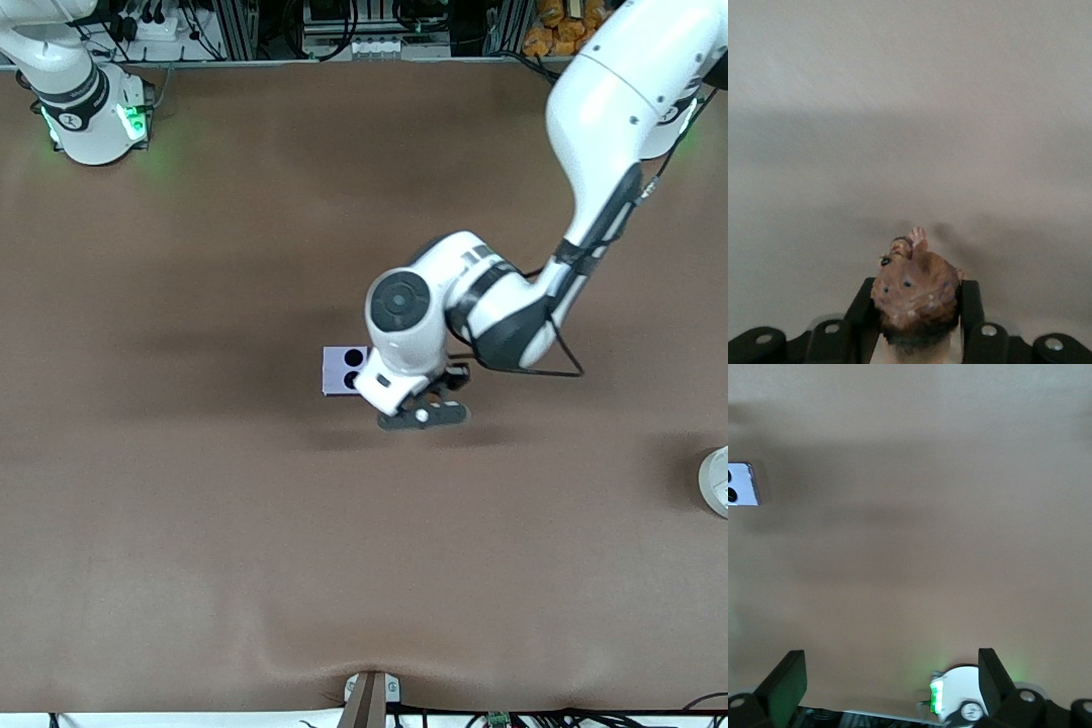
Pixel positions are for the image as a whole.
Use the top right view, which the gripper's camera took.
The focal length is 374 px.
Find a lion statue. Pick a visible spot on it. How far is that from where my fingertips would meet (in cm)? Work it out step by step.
Where the fingertips would meet: pixel (920, 316), depth ≈ 16.4 cm
Lion statue: pixel (914, 302), depth ≈ 12.7 cm
Forward = object depth − fingertip depth = 12.7 − 16.4 = -3.7 cm
Right of the fingertips ≈ 0.0 cm
Down from the fingertips ≈ -1.9 cm
Distance = √(forward² + right² + down²) = √((-3.7)² + 0.0² + (-1.9)²) = 4.2 cm
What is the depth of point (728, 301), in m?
0.23
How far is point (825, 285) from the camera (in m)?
0.22
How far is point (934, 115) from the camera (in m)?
0.19
